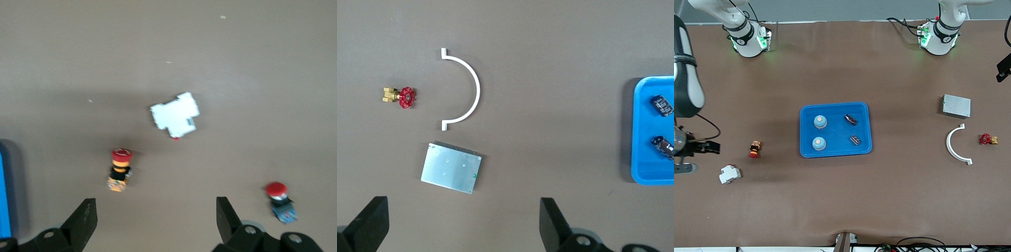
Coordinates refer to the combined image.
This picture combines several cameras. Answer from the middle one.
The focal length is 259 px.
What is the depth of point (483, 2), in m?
0.608
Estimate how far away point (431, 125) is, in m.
0.648
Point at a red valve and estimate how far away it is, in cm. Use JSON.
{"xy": [401, 96], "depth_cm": 60.0}
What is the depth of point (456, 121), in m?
0.642
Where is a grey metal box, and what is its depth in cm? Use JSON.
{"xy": [451, 167], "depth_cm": 62.3}
